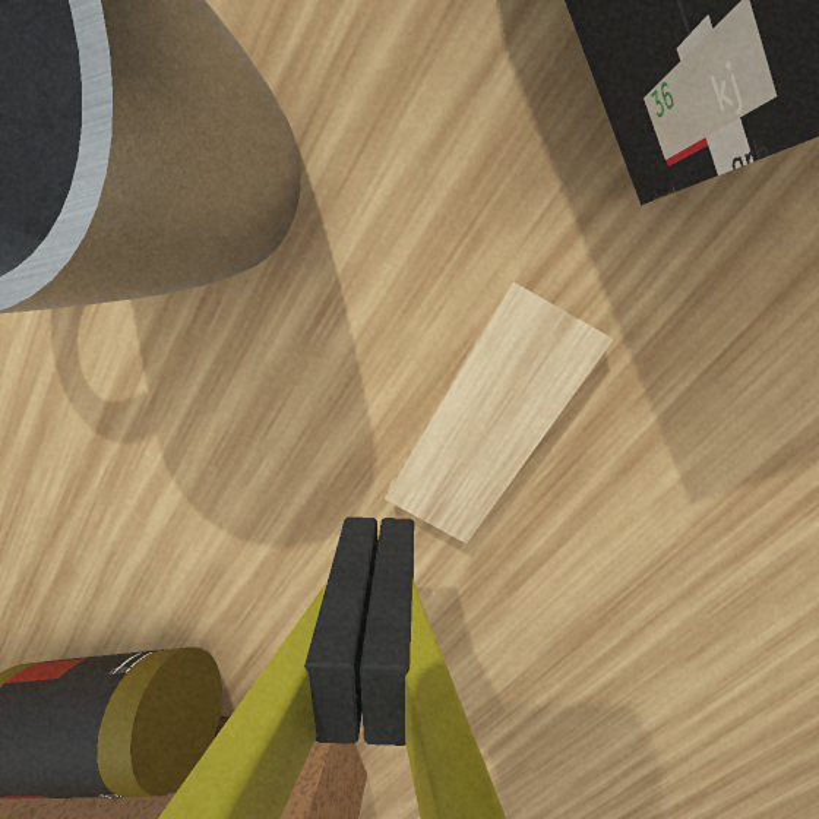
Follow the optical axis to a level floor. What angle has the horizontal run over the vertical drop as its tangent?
20 deg

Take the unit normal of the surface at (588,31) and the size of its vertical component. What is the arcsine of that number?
0 deg

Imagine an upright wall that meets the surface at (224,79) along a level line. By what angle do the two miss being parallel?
2 deg

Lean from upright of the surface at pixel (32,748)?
56 deg

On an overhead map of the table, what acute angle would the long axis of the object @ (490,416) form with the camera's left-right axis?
62 deg

